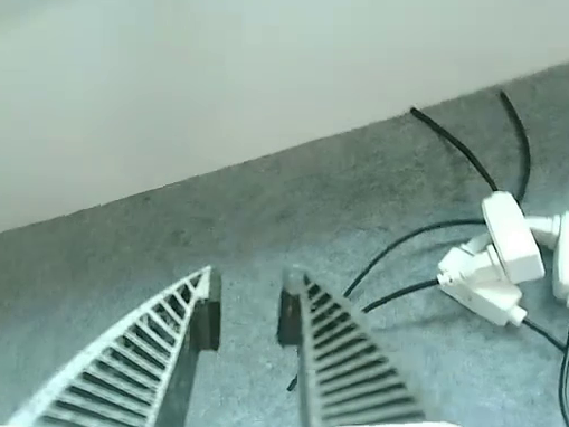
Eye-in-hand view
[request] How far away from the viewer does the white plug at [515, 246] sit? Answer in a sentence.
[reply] The distance from the camera to the white plug at [515, 246] is 0.29 m.
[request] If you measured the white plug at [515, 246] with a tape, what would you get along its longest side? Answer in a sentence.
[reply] The maximum extent of the white plug at [515, 246] is roughly 0.05 m.
